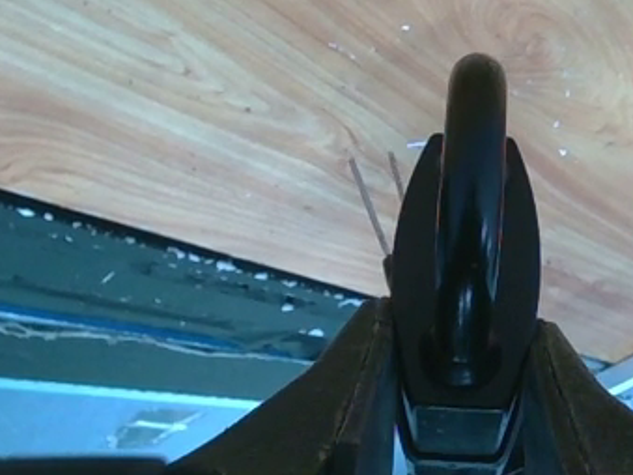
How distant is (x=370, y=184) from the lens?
14.13 inches

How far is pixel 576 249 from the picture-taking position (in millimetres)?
479

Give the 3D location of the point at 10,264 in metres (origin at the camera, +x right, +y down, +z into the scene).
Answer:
(-0.119, 0.011, 0.346)

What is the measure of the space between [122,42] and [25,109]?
0.041 meters

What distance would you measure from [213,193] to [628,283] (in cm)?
34.2

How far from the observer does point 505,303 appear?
0.414ft

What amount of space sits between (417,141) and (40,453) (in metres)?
0.313

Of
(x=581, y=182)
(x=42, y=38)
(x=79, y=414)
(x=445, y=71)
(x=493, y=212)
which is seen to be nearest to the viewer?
(x=493, y=212)

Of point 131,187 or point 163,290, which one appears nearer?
point 131,187

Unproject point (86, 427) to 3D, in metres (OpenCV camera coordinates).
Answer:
(-0.129, 0.109, 0.497)

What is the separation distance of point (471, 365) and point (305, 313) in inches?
13.22

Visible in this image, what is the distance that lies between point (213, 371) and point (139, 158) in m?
0.203

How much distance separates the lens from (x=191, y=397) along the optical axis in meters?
0.504

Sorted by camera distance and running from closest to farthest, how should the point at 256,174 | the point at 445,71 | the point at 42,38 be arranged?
the point at 42,38 → the point at 445,71 → the point at 256,174

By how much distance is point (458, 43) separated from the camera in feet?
0.961

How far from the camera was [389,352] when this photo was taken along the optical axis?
0.118 metres

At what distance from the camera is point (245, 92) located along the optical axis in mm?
291

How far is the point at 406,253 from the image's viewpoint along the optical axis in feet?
0.436

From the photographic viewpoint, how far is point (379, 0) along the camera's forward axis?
0.873 ft

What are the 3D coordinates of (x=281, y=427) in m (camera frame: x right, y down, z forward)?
(-0.003, 0.020, 0.090)

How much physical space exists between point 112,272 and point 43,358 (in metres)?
0.070

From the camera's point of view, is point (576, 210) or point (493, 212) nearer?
point (493, 212)

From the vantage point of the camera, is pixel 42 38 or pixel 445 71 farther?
pixel 445 71
